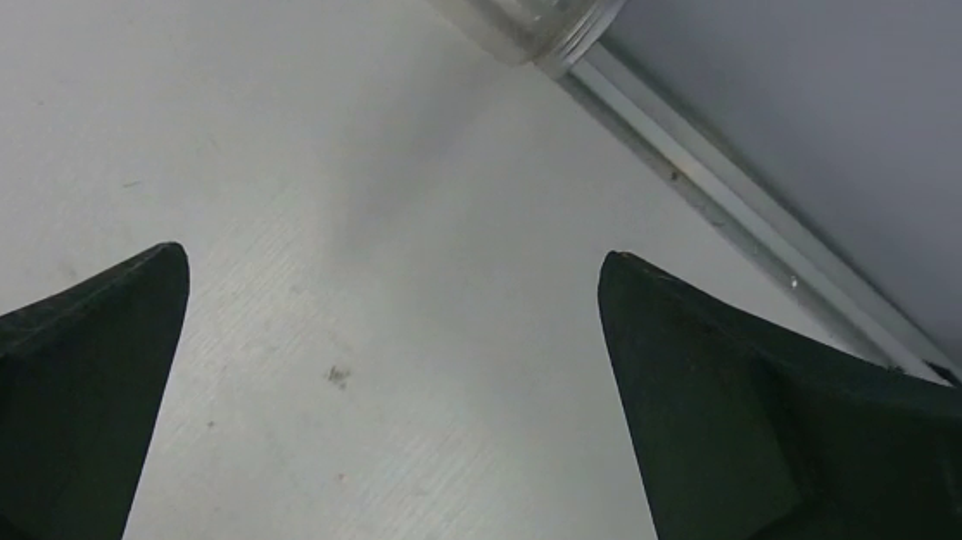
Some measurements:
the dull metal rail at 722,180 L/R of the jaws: Right
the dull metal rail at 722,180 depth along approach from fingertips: 15.0 cm
